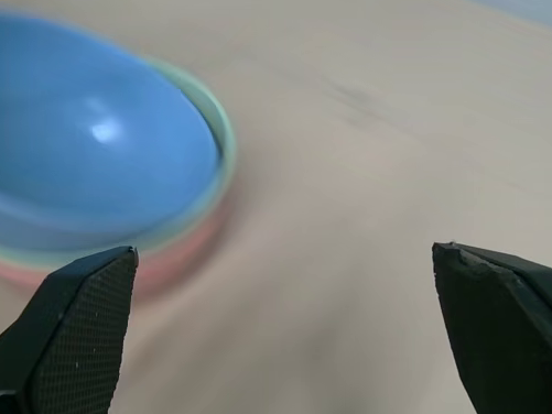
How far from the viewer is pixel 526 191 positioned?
1.147 ft

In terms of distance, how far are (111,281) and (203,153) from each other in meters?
0.150

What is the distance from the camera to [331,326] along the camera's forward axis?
0.233 m

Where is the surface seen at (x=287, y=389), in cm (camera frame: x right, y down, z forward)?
(0.5, 8.7, 20.7)

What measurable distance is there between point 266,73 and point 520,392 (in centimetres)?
36.9

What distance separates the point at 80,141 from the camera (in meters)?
0.241

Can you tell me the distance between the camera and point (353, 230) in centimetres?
28.4

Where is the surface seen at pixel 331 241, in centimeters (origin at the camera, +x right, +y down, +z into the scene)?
(3.4, 2.2, 27.5)

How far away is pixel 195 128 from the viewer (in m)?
0.233

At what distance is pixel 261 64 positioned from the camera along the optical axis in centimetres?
41.2

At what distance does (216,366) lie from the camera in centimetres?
20.9

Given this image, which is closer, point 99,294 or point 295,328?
point 99,294

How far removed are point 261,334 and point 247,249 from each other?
0.054 metres

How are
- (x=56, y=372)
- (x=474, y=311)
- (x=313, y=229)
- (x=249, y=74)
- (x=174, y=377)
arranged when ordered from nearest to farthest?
1. (x=56, y=372)
2. (x=474, y=311)
3. (x=174, y=377)
4. (x=313, y=229)
5. (x=249, y=74)

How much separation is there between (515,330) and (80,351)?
0.230 feet

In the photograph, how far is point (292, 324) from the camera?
23.2 cm

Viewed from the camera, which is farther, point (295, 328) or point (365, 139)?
point (365, 139)

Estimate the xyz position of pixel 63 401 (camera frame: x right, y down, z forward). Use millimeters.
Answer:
(-31, 29, 61)

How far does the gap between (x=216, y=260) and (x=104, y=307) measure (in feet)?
0.560

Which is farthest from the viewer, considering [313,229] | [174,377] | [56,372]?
[313,229]

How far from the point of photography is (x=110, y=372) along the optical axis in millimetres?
81

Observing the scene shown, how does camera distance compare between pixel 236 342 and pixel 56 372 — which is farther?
pixel 236 342
